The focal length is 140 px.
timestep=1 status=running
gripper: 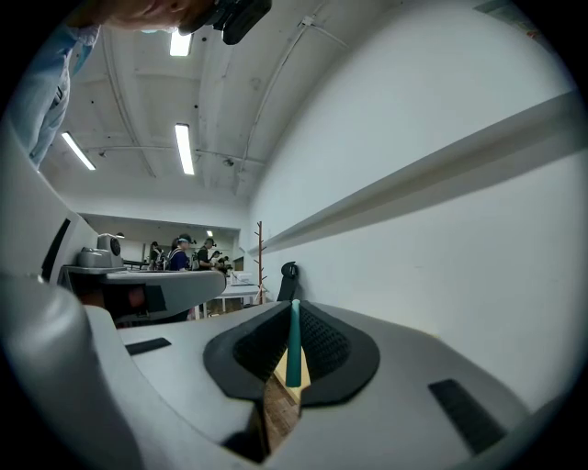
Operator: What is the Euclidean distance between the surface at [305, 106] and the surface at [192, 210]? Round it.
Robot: approx. 3.5 m
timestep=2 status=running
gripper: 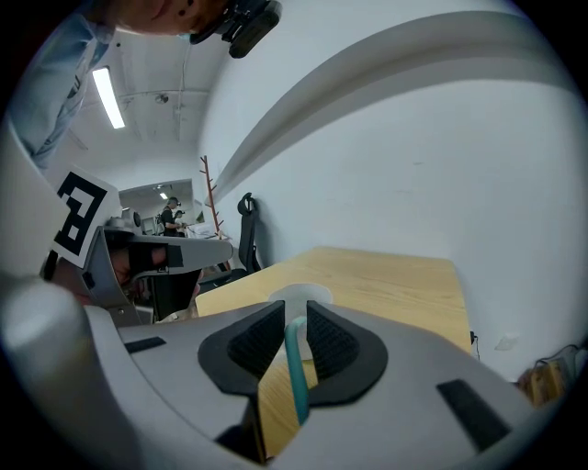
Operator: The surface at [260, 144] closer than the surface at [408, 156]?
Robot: no
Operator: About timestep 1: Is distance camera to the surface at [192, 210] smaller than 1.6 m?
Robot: no
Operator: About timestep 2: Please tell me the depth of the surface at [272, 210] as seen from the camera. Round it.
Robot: approx. 1.0 m
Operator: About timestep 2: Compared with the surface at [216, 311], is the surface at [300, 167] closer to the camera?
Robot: no
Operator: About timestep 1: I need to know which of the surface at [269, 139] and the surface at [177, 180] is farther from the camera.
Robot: the surface at [177, 180]
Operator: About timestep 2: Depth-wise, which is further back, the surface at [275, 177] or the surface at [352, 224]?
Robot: the surface at [275, 177]
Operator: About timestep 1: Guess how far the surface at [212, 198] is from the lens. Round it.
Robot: approx. 3.4 m
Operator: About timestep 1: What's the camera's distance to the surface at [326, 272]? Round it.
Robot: approx. 1.1 m
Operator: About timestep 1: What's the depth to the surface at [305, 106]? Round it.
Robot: approx. 1.3 m
